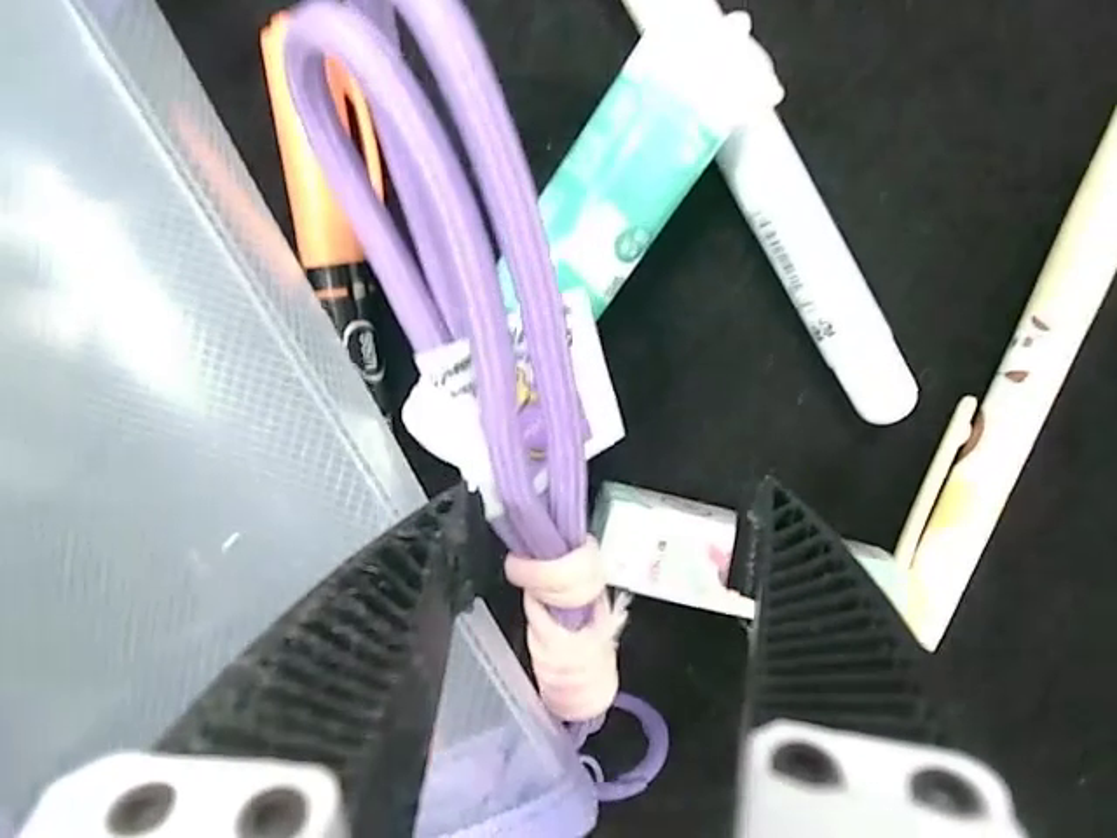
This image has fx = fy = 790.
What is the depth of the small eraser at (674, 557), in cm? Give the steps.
Real span ≈ 2.0 cm
Opposite edges: (664, 601), (688, 499)
Apparent span = √((688 − 664)² + (601 − 499)²) = 105 px
Distance from the camera = focal length × real span / apparent span = 790 × 2.0 / 105 = 15.0 cm
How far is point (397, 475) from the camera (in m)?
0.135
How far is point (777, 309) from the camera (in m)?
0.155
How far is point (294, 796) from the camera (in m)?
0.075
